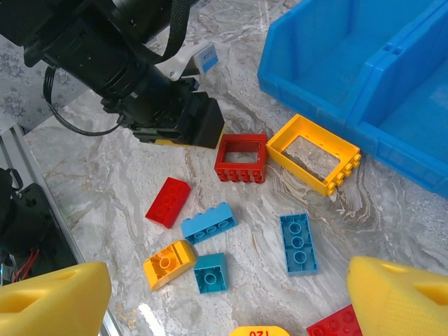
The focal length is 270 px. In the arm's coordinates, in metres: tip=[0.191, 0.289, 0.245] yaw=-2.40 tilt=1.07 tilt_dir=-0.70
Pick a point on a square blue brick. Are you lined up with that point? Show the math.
Square blue brick: pixel (297, 239)
Where the gripper would land if it went straight down: (282, 329)
Offset right in the image ≈ 0.030 m
Offset up in the image ≈ 0.084 m
Image right, in the arm's axes = (cos(yaw), sin(yaw)) = (cos(-2.40), sin(-2.40)) = (-0.737, -0.675)
Image up, in the arm's axes = (-sin(yaw), cos(yaw)) = (0.675, -0.737)
Move = offset right × image right + offset up × image up = 0.030 × (-0.737, -0.675) + 0.084 × (0.675, -0.737) = (0.035, -0.082) m
Target = tip + move = (0.191, 0.289) + (0.035, -0.082) = (0.226, 0.207) m
Distance to move = √(0.035² + (-0.082)²) = 0.089 m
Lined up (within 0.02 m)? 0.089 ≥ 0.02, so no
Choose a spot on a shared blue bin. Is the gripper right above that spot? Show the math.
Shared blue bin: pixel (371, 85)
Where the gripper would land if it went straight down: (282, 329)
Offset right in the image ≈ 0.129 m
Offset up in the image ≈ 0.211 m
Image right, in the arm's axes = (cos(yaw), sin(yaw)) = (cos(-2.40), sin(-2.40)) = (-0.737, -0.675)
Image up, in the arm's axes = (-sin(yaw), cos(yaw)) = (0.675, -0.737)
Move = offset right × image right + offset up × image up = 0.129 × (-0.737, -0.675) + 0.211 × (0.675, -0.737) = (0.047, -0.243) m
Target = tip + move = (0.191, 0.289) + (0.047, -0.243) = (0.238, 0.046) m
Distance to move = √(0.047² + (-0.243)²) = 0.248 m
Lined up (within 0.02 m)? 0.248 ≥ 0.02, so no
